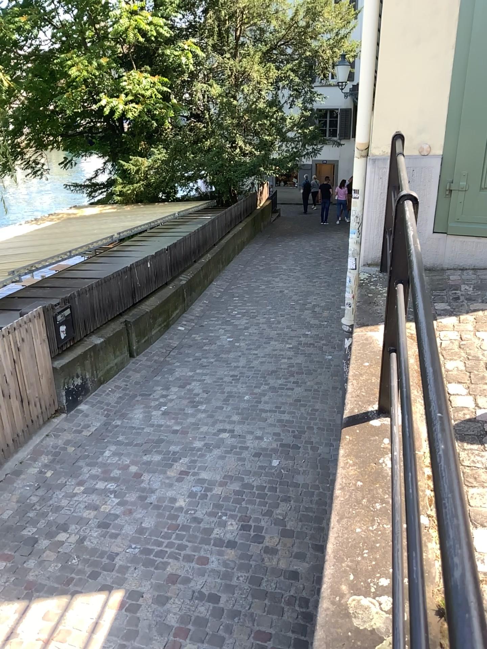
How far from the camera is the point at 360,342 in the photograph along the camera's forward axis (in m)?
2.91

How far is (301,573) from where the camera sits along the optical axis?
3.69 m

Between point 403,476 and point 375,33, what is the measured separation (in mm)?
3267

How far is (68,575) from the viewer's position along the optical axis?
3.69 m

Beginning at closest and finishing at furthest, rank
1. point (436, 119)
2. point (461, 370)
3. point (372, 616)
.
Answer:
point (372, 616)
point (461, 370)
point (436, 119)

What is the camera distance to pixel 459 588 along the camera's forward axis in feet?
4.90

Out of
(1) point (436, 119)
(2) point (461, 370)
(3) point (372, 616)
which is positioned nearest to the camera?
(3) point (372, 616)

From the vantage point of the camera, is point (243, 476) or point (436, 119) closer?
point (436, 119)

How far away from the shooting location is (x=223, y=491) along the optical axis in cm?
456

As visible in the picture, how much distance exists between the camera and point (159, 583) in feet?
11.9

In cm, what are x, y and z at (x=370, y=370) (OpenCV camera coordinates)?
(62, 24, 267)

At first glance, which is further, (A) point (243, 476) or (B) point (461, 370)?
(A) point (243, 476)

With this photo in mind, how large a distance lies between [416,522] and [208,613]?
276cm

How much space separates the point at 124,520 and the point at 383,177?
127 inches

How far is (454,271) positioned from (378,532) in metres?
2.40

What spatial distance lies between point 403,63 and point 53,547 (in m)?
4.15

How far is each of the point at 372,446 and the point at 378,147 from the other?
7.74 feet

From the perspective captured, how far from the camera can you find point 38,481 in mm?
4855

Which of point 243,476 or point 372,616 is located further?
point 243,476

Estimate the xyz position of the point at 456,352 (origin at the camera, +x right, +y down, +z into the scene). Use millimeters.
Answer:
(1086, 153, 2771)

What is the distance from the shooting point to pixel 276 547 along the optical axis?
391 cm

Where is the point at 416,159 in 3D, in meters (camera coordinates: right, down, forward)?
(1.16, -1.10, 3.65)

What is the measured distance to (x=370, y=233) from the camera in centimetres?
389
